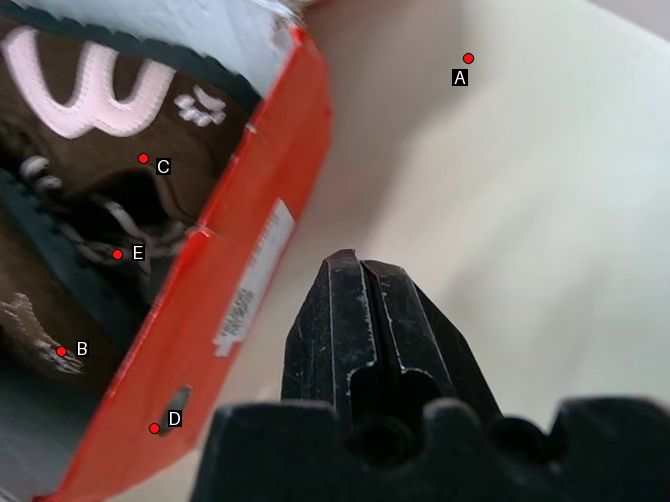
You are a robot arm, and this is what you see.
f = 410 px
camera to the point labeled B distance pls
13.5 centimeters.
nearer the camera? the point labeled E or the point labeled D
The point labeled D.
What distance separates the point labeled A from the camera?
18.4 centimeters.
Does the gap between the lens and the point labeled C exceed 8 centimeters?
Yes.
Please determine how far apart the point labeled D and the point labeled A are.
19.0 centimeters.
